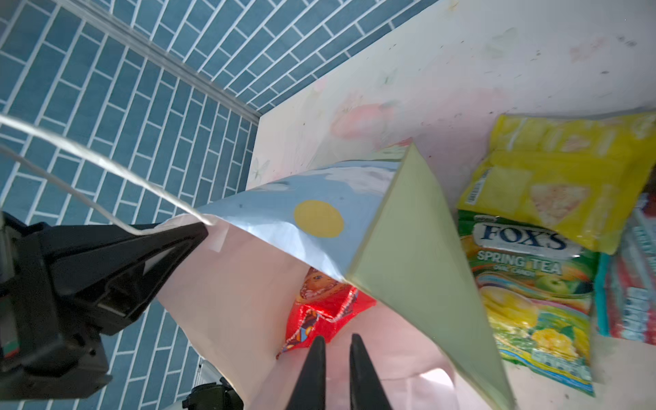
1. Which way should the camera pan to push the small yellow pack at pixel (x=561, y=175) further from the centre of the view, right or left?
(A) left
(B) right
A
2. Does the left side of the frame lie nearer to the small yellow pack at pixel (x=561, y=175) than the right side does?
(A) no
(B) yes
A
